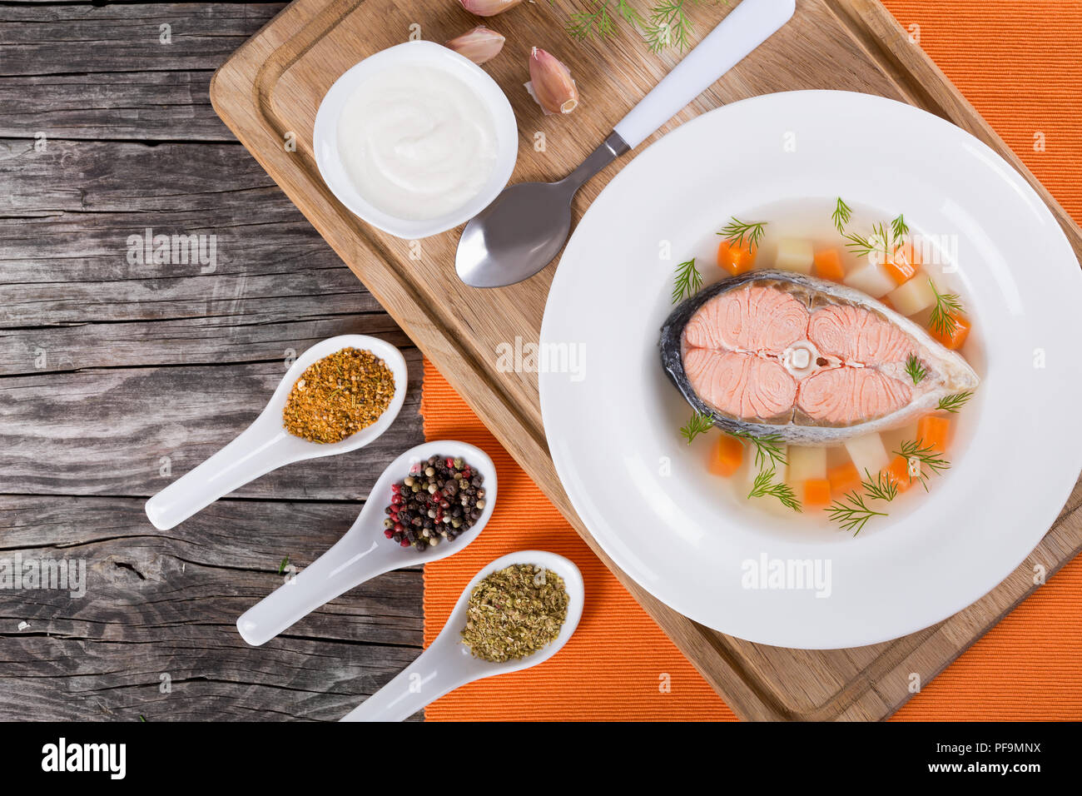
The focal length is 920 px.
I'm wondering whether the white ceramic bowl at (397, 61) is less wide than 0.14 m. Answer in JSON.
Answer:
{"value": true}
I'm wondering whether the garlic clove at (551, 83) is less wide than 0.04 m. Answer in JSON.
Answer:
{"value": true}
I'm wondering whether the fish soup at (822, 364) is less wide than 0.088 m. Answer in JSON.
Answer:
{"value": false}
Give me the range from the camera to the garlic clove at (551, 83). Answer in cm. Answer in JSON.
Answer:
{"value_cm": 39.7}
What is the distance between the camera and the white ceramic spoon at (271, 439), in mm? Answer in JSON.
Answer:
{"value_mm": 472}
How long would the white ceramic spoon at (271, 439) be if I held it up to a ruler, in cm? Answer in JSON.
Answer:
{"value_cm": 15.4}
